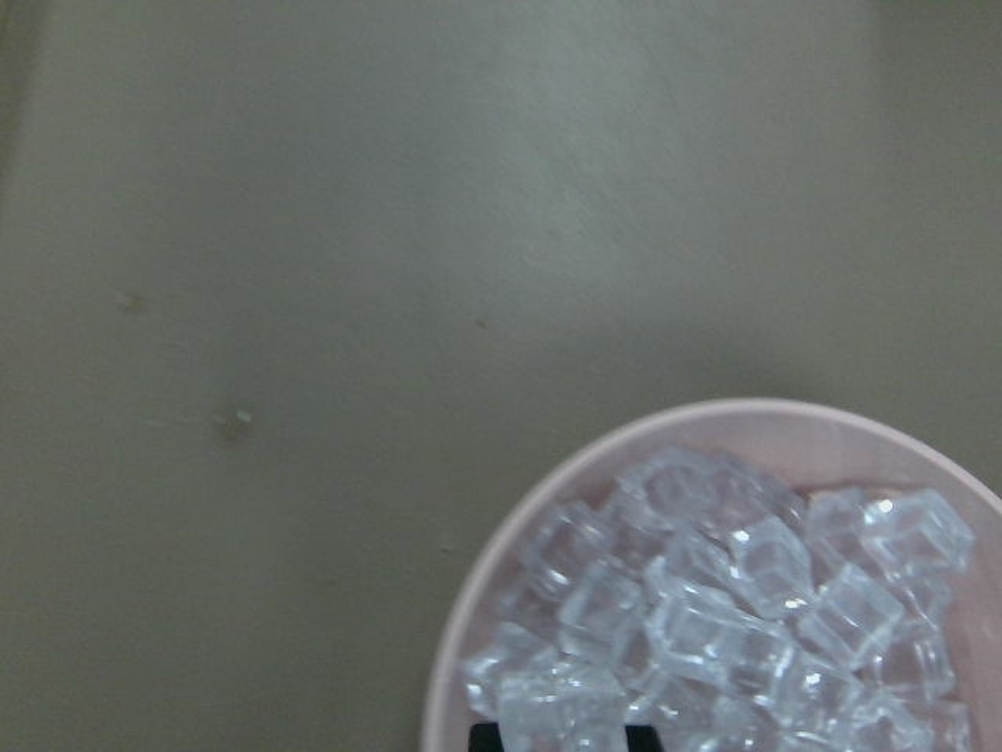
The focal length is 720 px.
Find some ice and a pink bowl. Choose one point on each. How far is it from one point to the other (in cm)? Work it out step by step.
Ice: at (850, 622), depth: about 23.7 cm
Pink bowl: at (816, 445), depth: about 23.2 cm
Gap across the image: about 6.0 cm
Depth gap = 23.7 - 23.2 = 0.5 cm
Distance = sqrt(gap across the image^2 + depth gap^2) = sqrt(6.0^2 + 0.5^2) = 6.0 cm
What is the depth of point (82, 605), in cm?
28.3
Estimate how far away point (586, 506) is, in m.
0.247
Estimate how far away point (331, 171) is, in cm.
32.6
